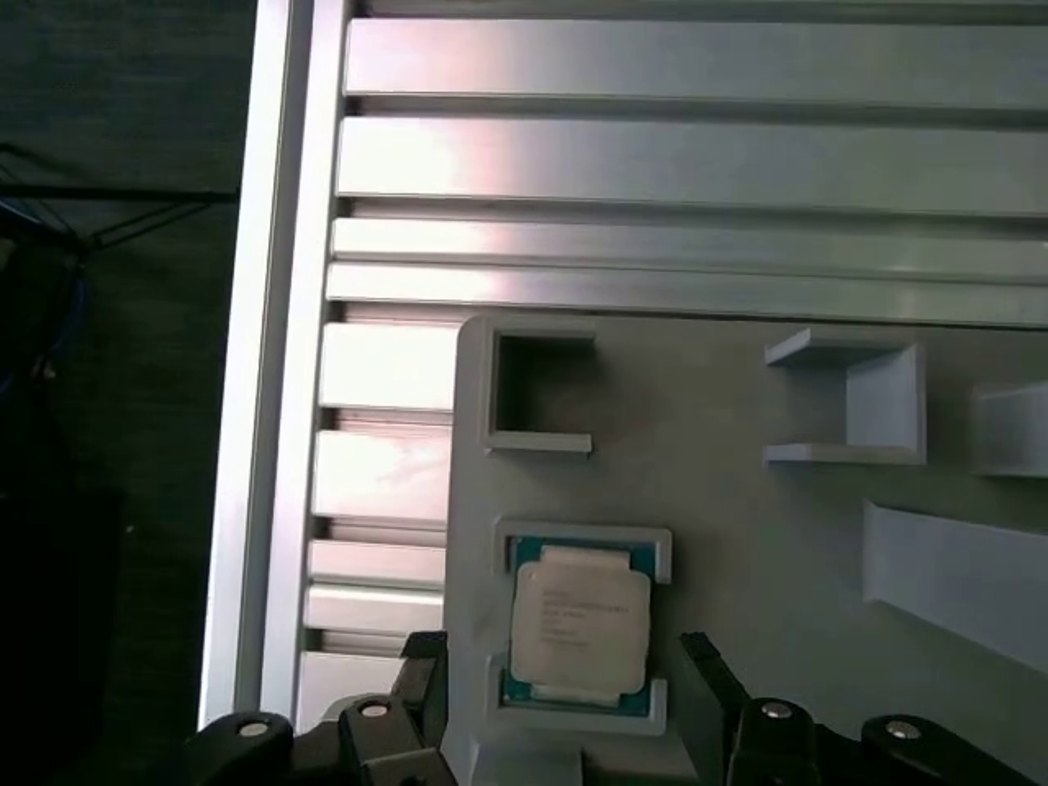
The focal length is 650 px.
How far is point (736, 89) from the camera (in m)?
0.238
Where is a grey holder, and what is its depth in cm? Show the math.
Pixel: (1009, 416)
Endpoints: (1010, 387), (1010, 475)
Apparent size = 475 - 387 = 88 px
Actual size ≈ 2.8 cm
Depth = focal length × actual size / apparent size = 650 × 2.8 / 88 = 20.7 cm
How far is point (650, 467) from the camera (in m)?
0.223
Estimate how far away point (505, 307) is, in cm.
23.9
